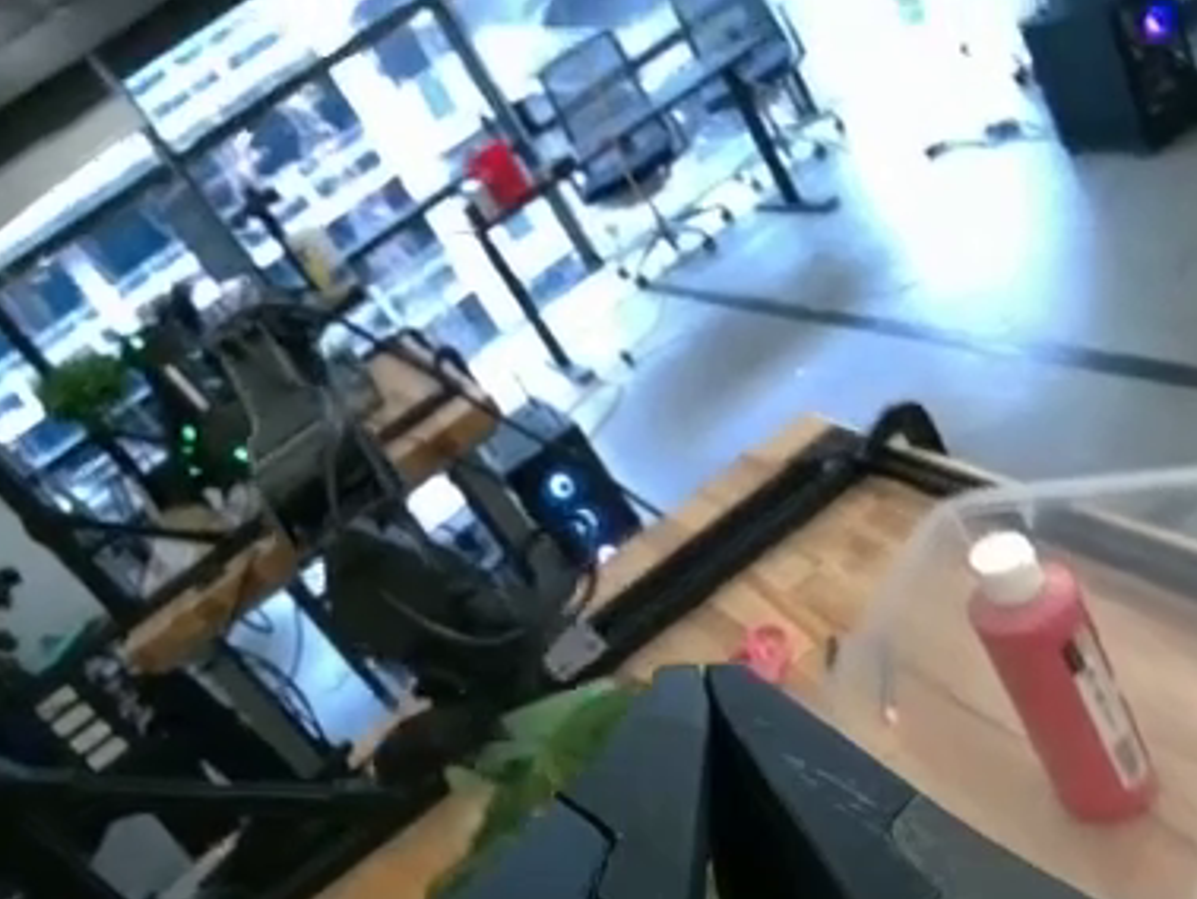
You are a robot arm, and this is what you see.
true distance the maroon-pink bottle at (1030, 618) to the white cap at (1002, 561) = 1.1 inches
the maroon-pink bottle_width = 1.7 inches
